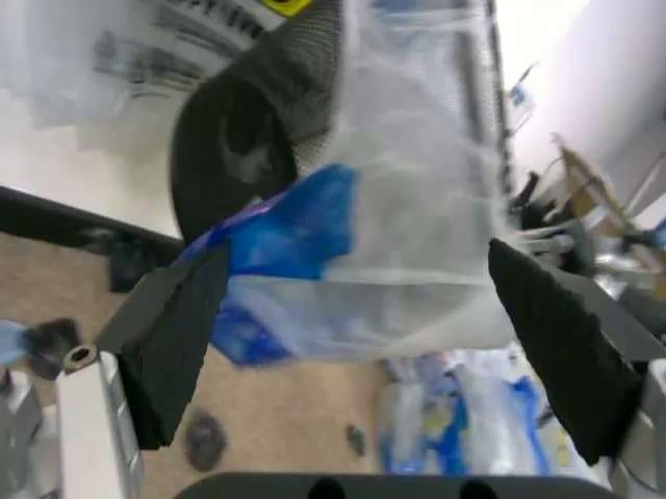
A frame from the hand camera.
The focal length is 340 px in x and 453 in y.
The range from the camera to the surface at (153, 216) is 48.2 cm.
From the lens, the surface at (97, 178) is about 41.6 cm away.
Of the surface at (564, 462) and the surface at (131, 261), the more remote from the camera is the surface at (564, 462).
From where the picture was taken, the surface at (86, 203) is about 43.0 cm away.
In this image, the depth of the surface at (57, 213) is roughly 41.7 cm.
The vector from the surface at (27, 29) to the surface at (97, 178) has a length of 18.3 cm.
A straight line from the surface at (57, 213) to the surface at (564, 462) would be 88.7 cm long.
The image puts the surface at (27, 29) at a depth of 25.3 cm.
